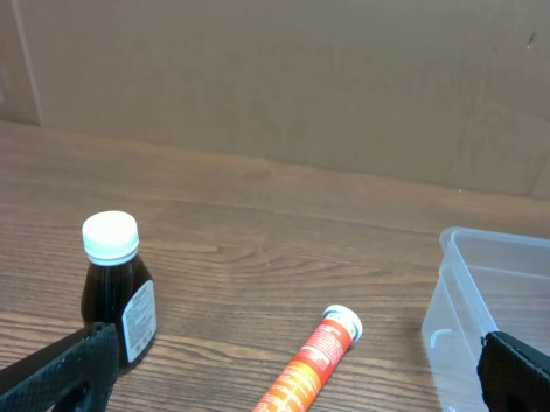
Query: how far till the fingertips are even with the orange tube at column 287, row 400
Result: Still 84mm.
Query: Up or down relative to the camera picture to get the arm pointing at the orange tube?
Result: That's a move down.
Query: State the lateral offset of the orange tube with respect to the gripper tips.
Result: Around 6mm to the left.
